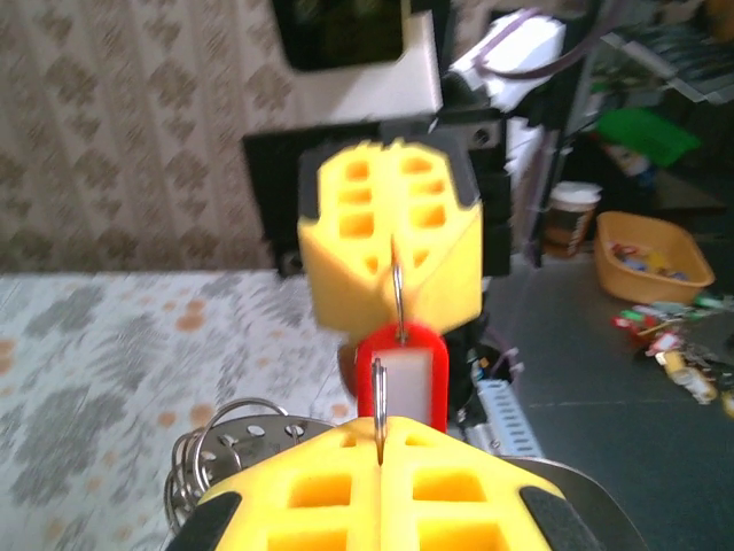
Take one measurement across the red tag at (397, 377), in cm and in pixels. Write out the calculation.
Real size: about 2.2 cm
Endpoints: (357, 377), (447, 377)
Size in the image = 447 - 357 = 90 px
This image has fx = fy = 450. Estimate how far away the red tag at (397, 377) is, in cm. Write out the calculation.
Depth = focal length * real size / size in the image = 450 * 2.2 / 90 = 11.0 cm
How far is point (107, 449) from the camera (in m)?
0.483
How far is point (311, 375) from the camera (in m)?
0.591
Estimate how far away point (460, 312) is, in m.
0.121
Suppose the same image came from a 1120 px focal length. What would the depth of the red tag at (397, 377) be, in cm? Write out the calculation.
Depth = focal length * real size / size in the image = 1120 * 2.2 / 90 = 27.4 cm
